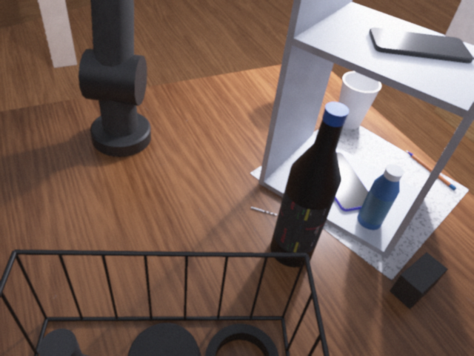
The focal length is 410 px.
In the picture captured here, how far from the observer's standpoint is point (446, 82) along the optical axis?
1.853 ft

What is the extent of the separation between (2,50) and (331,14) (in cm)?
264.6

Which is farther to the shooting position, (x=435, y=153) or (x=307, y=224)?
(x=435, y=153)

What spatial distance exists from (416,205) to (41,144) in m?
0.727

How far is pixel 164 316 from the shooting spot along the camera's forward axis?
2.036ft

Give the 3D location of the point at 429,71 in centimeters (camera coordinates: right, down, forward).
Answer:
(27.2, -15.0, 58.3)

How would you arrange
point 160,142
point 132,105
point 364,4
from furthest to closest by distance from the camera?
1. point 364,4
2. point 160,142
3. point 132,105

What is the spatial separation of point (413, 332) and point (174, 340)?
0.393 m

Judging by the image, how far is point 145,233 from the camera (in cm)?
72.4

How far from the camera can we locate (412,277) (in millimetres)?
654

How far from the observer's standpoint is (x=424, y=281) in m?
0.650

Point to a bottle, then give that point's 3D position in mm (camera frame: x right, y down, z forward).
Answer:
(381, 198), at (247, 35, 709)

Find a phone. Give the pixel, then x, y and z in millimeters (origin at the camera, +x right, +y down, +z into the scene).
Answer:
[420,45], at (275, -199, 621)

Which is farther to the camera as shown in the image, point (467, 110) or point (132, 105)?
point (132, 105)

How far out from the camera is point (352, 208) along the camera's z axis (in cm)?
78.9

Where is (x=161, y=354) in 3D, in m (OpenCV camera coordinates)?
(-0.082, 0.192, 0.449)

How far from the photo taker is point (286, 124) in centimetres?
77.0

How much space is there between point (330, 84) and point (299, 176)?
0.645m

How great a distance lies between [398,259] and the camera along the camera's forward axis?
73.9 cm
